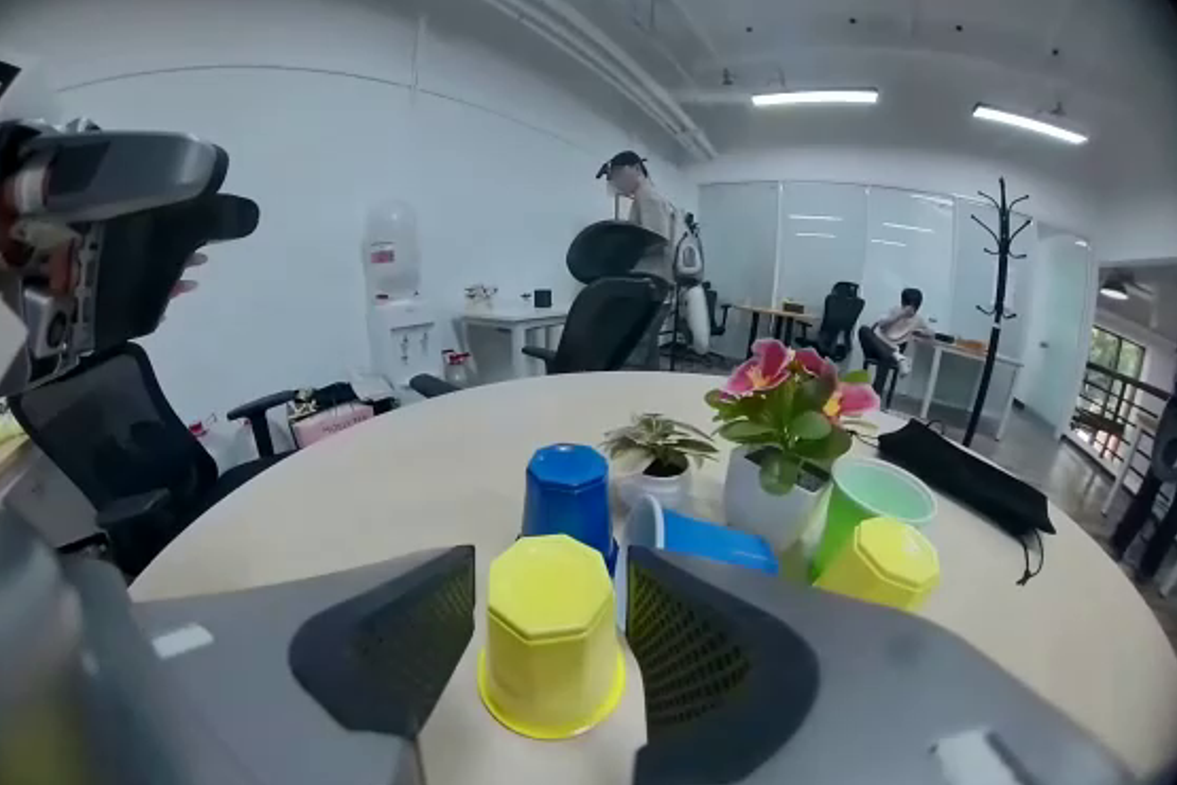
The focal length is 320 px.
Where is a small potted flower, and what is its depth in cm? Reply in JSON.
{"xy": [785, 404], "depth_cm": 16.8}
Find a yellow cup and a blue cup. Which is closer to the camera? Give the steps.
Yellow cup: pixel (550, 665), depth ≈ 8.9 cm
Blue cup: pixel (565, 476), depth ≈ 17.1 cm
Depths: 8.9 < 17.1
Answer: yellow cup
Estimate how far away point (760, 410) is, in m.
0.181
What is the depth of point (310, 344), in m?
1.382
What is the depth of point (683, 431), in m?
0.236
